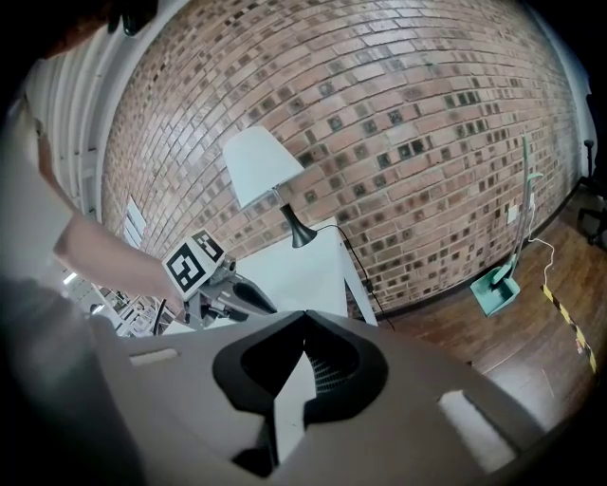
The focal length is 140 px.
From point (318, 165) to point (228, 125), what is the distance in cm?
38.7

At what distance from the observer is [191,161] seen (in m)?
0.498

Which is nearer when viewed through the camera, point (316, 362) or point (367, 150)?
point (316, 362)

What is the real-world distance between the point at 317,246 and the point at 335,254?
92mm

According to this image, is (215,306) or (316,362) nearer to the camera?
(316,362)

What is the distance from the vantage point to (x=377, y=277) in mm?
631

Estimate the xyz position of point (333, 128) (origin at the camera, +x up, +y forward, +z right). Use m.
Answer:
(0.366, 0.384, 0.092)

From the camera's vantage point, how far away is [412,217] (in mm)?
471

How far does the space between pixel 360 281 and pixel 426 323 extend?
53.1 centimetres

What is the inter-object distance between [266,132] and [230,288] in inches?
14.88

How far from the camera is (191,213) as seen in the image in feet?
2.077

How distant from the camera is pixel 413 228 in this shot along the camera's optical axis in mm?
489

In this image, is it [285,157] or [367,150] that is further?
[367,150]

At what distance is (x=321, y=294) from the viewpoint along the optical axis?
22.8 cm

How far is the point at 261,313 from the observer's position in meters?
0.197

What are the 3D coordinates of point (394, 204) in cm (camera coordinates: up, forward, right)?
(13.7, 46.5, 32.9)

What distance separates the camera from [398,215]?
1.574ft

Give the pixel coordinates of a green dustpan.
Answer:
(498, 285)

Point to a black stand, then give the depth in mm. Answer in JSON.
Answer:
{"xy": [298, 230], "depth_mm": 451}
